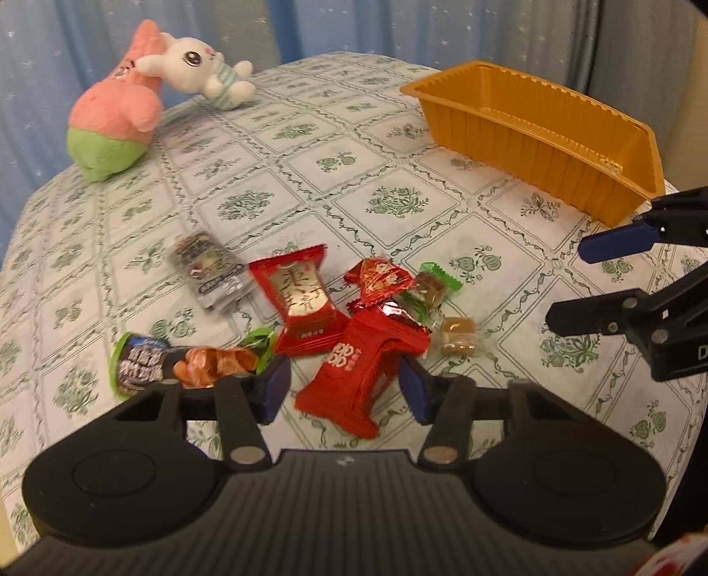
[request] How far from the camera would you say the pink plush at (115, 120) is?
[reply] 29.8 cm
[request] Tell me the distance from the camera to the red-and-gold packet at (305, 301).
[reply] 17.8 cm
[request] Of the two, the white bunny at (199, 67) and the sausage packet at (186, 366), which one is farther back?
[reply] The white bunny
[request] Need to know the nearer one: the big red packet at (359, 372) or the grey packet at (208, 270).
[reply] The big red packet
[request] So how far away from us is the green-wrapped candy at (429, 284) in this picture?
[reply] 19.3 cm
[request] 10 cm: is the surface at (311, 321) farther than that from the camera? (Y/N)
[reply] Y
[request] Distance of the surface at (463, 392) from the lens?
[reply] 8.6 cm
